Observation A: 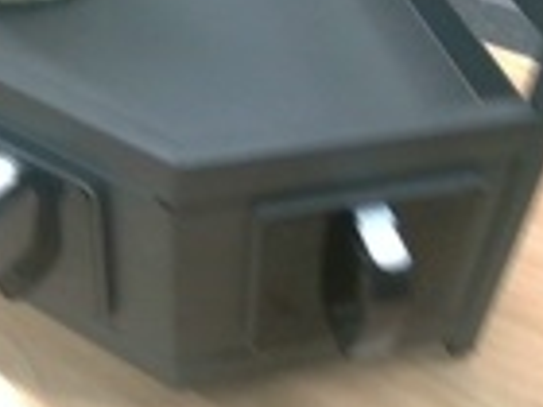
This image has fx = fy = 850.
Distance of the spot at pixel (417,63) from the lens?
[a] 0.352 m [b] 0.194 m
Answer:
[a]
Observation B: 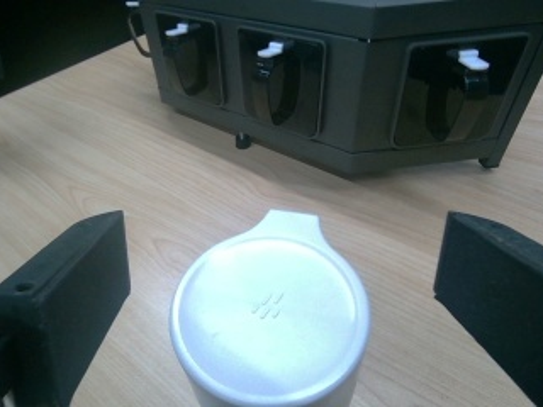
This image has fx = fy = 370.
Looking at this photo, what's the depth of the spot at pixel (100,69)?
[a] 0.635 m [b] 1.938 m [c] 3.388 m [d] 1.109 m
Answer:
[a]
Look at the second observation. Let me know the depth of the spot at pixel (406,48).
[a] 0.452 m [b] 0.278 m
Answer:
[b]
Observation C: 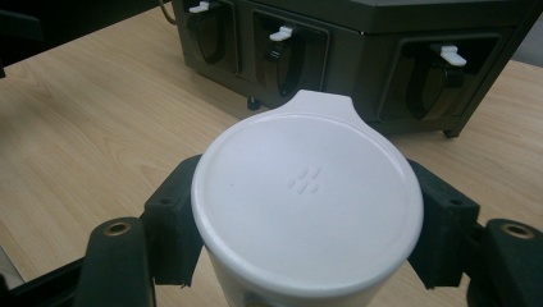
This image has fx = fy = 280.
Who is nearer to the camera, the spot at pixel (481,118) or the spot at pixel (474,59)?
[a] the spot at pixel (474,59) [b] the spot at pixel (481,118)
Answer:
[a]
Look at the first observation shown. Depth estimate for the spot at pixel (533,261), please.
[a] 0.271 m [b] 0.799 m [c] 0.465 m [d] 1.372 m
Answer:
[c]
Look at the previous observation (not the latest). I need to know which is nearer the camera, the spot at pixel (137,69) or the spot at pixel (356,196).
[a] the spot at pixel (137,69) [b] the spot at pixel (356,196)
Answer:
[b]
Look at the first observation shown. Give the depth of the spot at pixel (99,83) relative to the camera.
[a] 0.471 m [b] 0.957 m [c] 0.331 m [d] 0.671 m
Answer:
[c]
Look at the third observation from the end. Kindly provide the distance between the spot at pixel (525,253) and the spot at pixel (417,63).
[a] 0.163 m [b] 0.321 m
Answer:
[a]
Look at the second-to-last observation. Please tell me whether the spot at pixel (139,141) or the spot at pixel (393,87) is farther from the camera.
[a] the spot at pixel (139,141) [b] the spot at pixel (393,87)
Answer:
[a]
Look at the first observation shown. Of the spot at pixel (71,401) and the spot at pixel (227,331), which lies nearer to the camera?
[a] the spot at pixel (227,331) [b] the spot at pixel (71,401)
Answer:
[a]
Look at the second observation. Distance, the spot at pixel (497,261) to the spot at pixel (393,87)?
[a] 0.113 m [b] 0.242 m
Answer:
[b]
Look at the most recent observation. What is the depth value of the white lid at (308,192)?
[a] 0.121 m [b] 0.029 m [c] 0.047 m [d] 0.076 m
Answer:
[d]
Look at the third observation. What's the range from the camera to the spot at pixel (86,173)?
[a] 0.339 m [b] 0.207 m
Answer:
[a]
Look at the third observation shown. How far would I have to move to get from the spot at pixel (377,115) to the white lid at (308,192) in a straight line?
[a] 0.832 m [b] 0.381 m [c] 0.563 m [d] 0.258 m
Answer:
[d]
